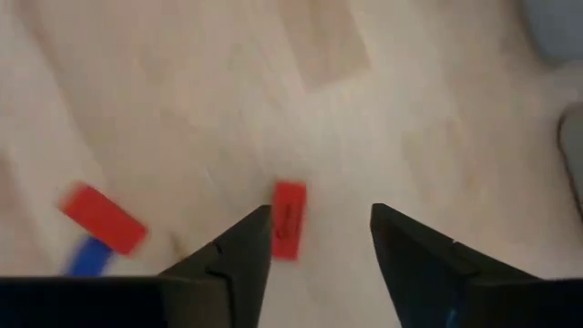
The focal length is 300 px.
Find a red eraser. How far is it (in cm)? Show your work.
Position in the image: (110, 224)
Edges: (71, 195), (136, 244)
Size in the image = √((136 - 71)² + (244 - 195)²) = 81 px
Real size ≈ 5.0 cm
Distance from the camera = focal length × real size / size in the image = 300 × 5.0 / 81 = 18.5 cm
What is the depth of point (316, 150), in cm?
19.6
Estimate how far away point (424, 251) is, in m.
0.070
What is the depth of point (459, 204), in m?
0.206
